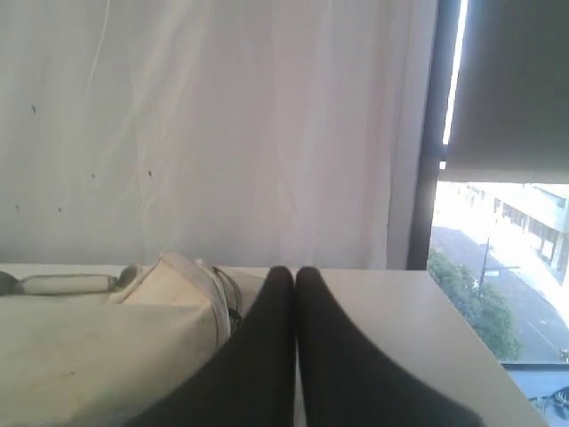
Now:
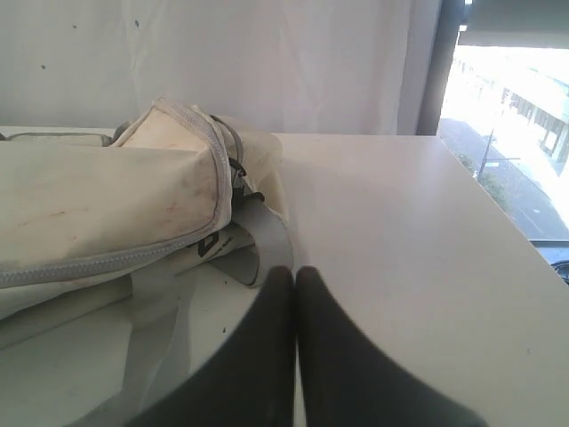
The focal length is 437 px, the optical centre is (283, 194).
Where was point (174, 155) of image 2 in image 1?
[178, 310]
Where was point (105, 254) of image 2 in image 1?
[109, 418]
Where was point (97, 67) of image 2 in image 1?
[110, 209]
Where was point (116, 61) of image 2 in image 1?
[129, 204]
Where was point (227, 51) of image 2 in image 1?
[229, 192]
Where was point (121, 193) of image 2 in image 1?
[127, 354]
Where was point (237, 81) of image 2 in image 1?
[238, 217]
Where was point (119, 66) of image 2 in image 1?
[131, 208]
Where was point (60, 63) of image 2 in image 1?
[77, 207]
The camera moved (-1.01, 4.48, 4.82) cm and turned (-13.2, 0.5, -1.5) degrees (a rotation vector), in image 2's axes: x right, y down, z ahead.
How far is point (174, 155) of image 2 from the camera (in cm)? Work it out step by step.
In image 1: (178, 310)
Lens distortion: small
With the camera's turn undone = (178, 310) rotated by (13.2, -0.5, 1.5) degrees = (176, 204)
Parallax in y = 204 - 155 = 49 px
Pixels from centre = 204 - 194 = 10 px
Depth = (focal length * move down - pixels from centre * move ahead) / parallax = (437 * 4.48 - 10 * 4.82) / 49 = (1957.76 - 48.2) / 49 = 1909.56 / 49 = 39.0 cm
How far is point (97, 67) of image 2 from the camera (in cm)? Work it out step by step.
In image 1: (110, 209)
Lens distortion: small
With the camera's turn undone = (110, 209) rotated by (13.2, -0.5, 1.5) degrees = (103, 102)
Parallax in y = 102 - 67 = 35 px
Pixels from centre = 102 - 194 = -92 px
Depth = (focal length * move down - pixels from centre * move ahead) / parallax = (437 * 4.48 - (-92) * 4.82) / 35 = (1957.76 - (-443.44)) / 35 = 2401.2 / 35 = 68.6 cm
